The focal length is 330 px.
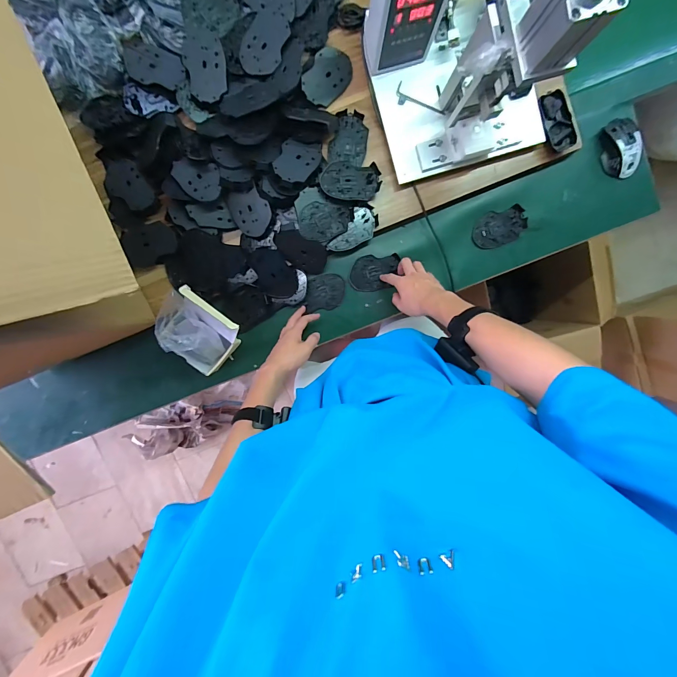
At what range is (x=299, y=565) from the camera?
0.232 meters

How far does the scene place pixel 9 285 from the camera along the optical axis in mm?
328

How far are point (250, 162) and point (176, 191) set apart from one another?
0.152m

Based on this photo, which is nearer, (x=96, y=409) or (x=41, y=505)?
(x=96, y=409)

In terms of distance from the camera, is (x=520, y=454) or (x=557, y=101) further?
(x=557, y=101)

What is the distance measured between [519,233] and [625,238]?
115.6 centimetres

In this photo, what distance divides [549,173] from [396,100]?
0.362 meters

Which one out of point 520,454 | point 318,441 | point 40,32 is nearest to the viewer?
point 520,454

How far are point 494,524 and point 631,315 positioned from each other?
152.1 centimetres

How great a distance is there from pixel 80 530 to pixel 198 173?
5.931ft

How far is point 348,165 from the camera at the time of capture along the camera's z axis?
0.655 metres

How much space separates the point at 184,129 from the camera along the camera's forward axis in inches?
25.66

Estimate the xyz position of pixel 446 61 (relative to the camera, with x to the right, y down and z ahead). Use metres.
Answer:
(0.208, -0.531, 0.632)

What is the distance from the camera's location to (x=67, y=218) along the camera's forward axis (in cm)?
35.7

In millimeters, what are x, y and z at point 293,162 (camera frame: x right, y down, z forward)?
(-85, -334, 624)

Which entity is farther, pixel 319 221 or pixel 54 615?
pixel 54 615

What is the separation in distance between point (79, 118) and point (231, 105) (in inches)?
12.04

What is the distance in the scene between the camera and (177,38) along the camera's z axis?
0.623m

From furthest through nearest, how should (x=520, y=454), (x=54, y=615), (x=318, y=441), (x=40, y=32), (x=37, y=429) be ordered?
1. (x=54, y=615)
2. (x=37, y=429)
3. (x=40, y=32)
4. (x=318, y=441)
5. (x=520, y=454)

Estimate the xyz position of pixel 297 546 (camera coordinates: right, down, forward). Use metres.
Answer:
(-0.031, 0.156, 0.246)

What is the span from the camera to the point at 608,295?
3.670ft

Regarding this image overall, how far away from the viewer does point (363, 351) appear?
0.503m

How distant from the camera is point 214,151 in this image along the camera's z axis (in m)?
0.610
